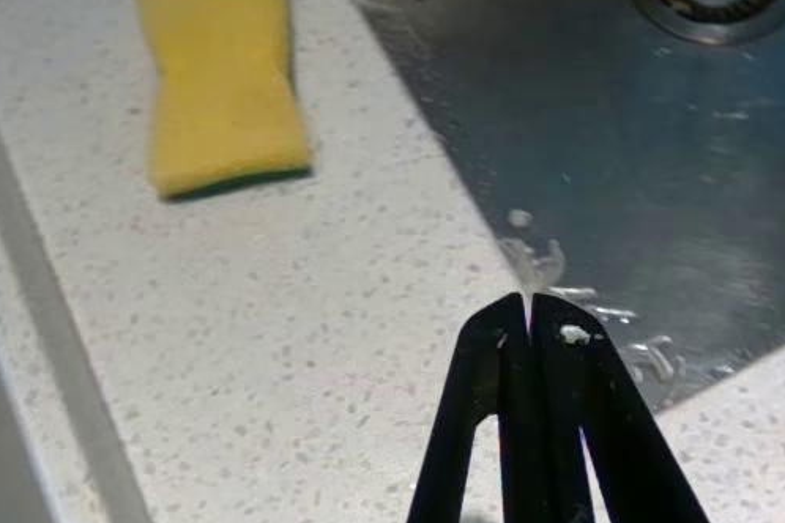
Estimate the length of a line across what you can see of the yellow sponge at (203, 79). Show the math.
True size ≈ 5.4 cm
Opposite edges: (154, 86), (290, 67)
Size in the image = √((290 − 154)² + (86 − 67)²) = 137 px
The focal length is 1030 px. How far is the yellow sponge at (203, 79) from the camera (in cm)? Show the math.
Depth = focal length × true size ÷ size in the image = 1030 × 5.4 ÷ 137 = 40.6 cm
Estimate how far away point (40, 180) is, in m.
0.41
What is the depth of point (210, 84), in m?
0.40
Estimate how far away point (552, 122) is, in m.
0.59
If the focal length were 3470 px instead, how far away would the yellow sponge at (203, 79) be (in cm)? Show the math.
Depth = focal length × true size ÷ size in the image = 3470 × 5.4 ÷ 137 = 136.8 cm
